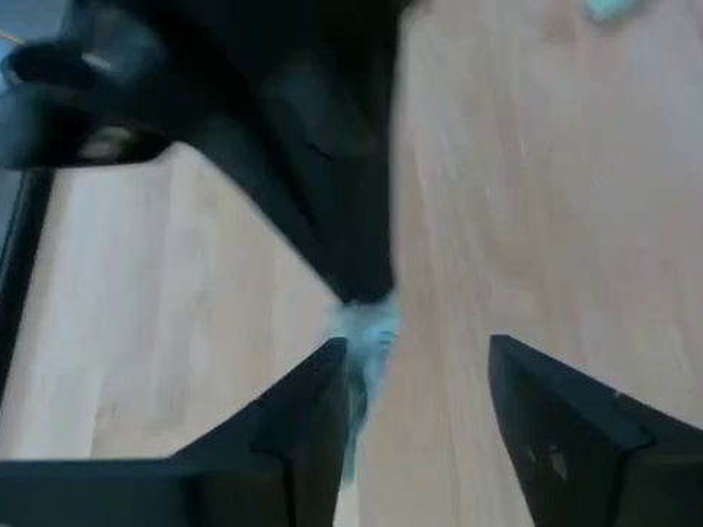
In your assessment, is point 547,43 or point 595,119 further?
point 547,43

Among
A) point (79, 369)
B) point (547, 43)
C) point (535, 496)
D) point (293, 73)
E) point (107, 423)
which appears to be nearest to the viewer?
point (535, 496)

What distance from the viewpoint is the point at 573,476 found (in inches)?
2.70

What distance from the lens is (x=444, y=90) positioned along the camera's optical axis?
267 millimetres

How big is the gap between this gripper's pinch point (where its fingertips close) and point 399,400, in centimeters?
11.3

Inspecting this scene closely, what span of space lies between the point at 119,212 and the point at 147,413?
0.17 metres

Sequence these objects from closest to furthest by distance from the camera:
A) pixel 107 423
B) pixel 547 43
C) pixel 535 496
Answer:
pixel 535 496 < pixel 547 43 < pixel 107 423

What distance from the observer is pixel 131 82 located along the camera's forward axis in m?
0.11

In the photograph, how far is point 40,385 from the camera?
0.35 meters

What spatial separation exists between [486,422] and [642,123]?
148 millimetres

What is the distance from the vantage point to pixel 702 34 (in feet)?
0.68

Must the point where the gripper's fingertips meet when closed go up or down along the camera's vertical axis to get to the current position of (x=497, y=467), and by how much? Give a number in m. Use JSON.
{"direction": "down", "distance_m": 0.061}

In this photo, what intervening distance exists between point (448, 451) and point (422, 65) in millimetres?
215

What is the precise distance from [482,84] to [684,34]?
0.09 metres

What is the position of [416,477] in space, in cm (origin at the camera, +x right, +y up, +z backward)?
(2.8, -9.1, -19.8)

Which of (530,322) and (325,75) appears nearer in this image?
(325,75)

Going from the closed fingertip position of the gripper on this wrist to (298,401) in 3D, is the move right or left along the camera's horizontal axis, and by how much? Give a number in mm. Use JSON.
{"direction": "left", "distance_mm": 23}

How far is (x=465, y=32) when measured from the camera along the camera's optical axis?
0.900 feet

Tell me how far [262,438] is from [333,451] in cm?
2.5

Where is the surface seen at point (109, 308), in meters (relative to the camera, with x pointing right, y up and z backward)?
(-0.172, -0.032, -0.343)

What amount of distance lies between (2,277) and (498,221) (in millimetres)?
403

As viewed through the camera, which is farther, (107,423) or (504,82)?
(107,423)

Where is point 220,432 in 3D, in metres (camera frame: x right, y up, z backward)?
(-0.018, -0.023, -0.065)

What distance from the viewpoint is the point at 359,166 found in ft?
0.37

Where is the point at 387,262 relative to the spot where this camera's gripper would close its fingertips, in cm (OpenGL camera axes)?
(-0.6, 2.0, -1.2)

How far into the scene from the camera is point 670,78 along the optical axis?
0.676 ft

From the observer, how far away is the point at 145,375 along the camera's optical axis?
30.0 centimetres
